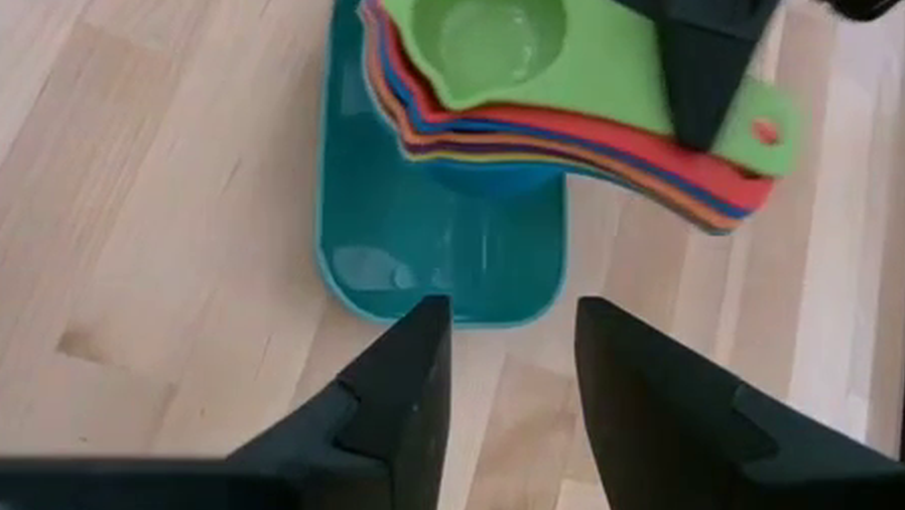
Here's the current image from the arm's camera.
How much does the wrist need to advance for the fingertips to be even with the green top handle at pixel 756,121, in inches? approx. 4.0 inches
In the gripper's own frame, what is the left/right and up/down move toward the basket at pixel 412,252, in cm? 3.1 centimeters left, 7.3 centimeters down
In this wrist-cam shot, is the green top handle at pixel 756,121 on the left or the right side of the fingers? right
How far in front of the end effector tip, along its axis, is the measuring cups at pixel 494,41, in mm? approx. 118 millimeters
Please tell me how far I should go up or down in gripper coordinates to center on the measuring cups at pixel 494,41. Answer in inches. 1.3 inches up
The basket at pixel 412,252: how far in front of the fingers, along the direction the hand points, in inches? approx. 7.4 inches
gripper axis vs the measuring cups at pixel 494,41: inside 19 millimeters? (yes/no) no
